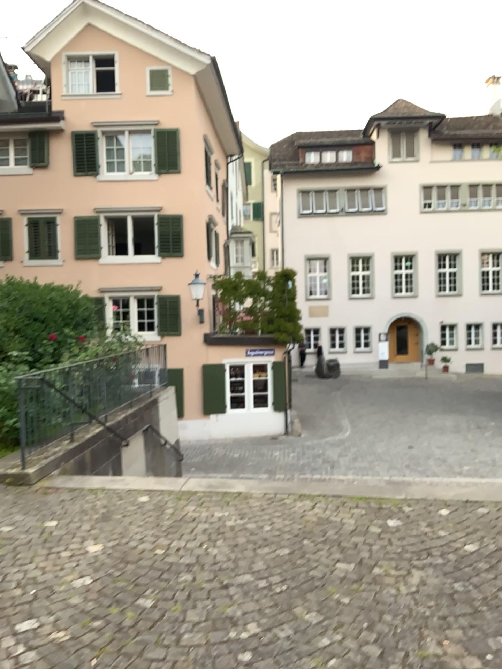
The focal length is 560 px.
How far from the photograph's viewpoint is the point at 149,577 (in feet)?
11.2

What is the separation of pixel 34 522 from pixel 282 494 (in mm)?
2028

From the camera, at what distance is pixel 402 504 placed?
4.64 m

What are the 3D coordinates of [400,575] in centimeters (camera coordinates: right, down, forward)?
(91, 149, 346)

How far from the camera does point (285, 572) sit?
3.51 metres

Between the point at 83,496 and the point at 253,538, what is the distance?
1.71 m

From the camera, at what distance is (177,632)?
2869 mm

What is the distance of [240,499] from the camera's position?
4.83m

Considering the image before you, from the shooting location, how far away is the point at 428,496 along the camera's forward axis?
4777mm

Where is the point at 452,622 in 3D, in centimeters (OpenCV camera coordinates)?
(104, 151, 293)

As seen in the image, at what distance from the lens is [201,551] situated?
3.80m

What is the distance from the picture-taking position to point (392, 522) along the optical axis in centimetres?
426

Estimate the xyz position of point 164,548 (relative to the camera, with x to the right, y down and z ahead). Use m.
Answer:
(-0.59, 1.47, 3.83)

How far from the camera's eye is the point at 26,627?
290 cm
